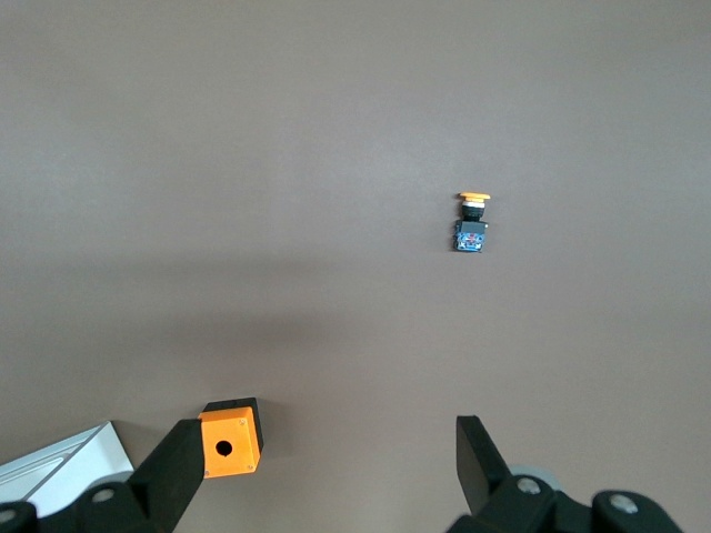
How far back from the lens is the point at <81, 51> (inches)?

21.6 inches

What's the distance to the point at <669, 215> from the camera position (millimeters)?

597 millimeters

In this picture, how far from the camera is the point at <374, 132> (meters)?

0.572 meters

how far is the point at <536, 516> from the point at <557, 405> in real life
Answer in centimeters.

61.3 centimeters

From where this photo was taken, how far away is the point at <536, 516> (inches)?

3.7 inches

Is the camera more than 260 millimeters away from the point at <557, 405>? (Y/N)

Y

